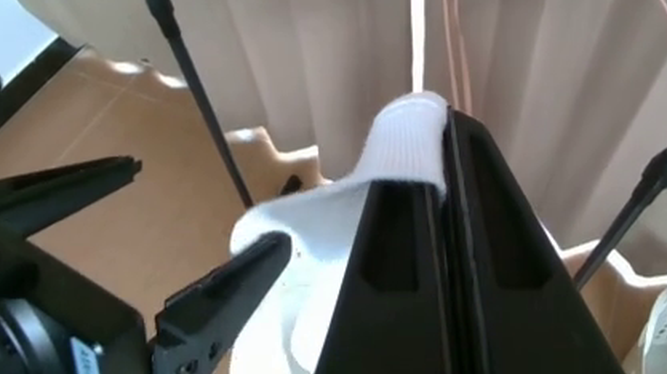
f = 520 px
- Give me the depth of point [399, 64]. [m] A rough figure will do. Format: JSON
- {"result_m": 1.03}
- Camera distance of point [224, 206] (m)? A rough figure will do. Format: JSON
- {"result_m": 1.60}
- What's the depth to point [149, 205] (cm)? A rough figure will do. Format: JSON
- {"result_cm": 164}
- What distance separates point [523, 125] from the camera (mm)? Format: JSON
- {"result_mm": 1002}
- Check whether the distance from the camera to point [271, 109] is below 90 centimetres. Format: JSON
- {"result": false}
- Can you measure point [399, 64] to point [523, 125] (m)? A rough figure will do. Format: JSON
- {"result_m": 0.28}
